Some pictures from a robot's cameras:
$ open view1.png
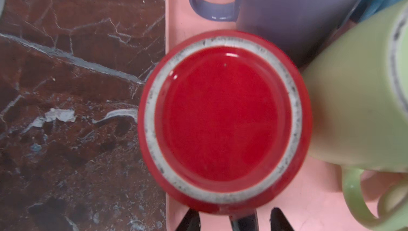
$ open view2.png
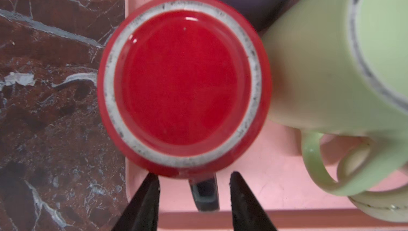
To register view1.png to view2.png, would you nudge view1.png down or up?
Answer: Up.
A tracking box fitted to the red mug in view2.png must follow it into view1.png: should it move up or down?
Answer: Down.
